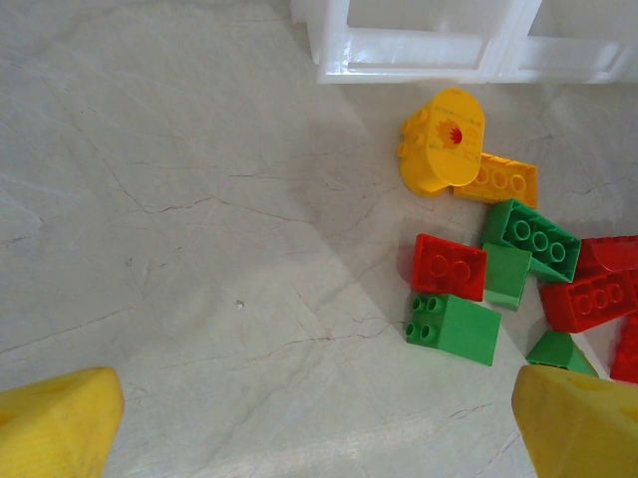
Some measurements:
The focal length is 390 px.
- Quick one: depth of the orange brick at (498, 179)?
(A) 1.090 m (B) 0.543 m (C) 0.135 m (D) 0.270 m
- (D) 0.270 m
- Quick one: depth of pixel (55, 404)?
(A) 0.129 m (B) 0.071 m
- (B) 0.071 m
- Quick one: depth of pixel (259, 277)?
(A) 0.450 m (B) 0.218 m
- (B) 0.218 m
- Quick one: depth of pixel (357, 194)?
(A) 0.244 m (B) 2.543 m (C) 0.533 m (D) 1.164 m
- (A) 0.244 m
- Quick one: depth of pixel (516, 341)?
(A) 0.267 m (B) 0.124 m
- (A) 0.267 m
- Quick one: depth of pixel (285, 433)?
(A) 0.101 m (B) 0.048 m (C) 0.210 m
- (C) 0.210 m
